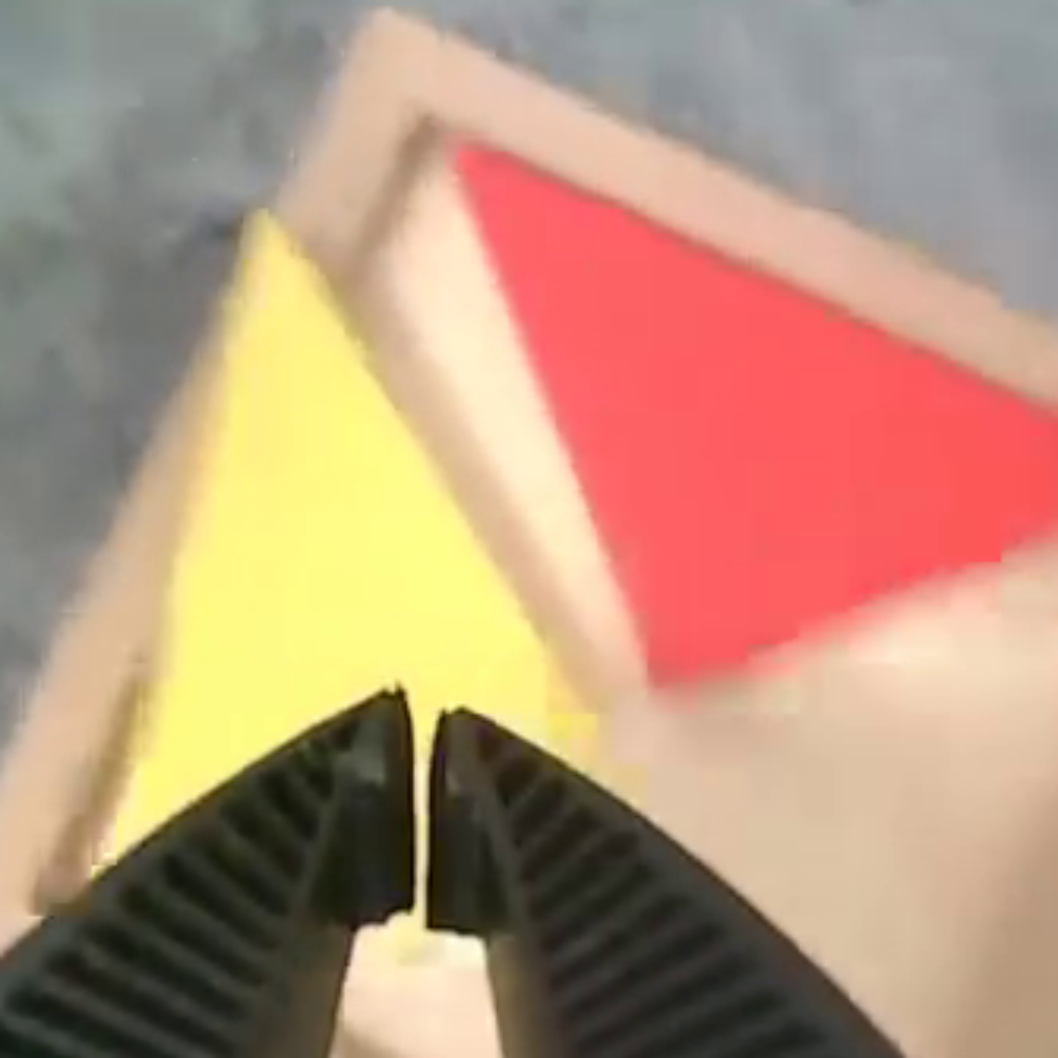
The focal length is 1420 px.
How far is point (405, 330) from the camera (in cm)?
17.5
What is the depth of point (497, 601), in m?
0.165
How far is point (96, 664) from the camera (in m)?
0.165
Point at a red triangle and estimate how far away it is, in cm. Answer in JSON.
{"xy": [787, 465], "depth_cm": 16.7}
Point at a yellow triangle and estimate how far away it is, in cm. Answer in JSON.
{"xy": [339, 582], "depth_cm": 16.5}
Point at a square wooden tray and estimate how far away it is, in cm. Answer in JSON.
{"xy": [983, 762], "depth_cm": 16.9}
